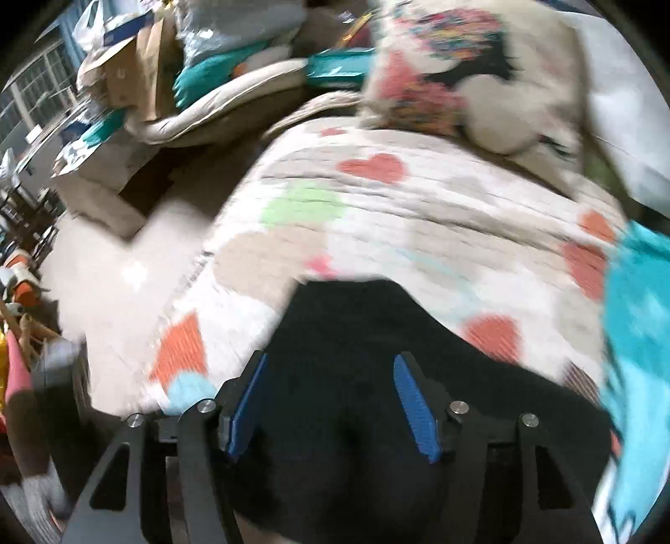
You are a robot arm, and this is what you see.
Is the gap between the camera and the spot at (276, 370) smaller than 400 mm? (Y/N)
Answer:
Y
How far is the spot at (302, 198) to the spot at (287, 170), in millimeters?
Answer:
74 mm
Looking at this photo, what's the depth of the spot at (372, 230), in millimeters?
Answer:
266 mm
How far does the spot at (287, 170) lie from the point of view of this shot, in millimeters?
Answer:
333 mm
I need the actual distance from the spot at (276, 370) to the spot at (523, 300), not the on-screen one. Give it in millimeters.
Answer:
244 mm
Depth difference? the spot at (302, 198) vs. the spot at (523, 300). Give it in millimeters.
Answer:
91 mm
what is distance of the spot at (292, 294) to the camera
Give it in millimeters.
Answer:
236 mm
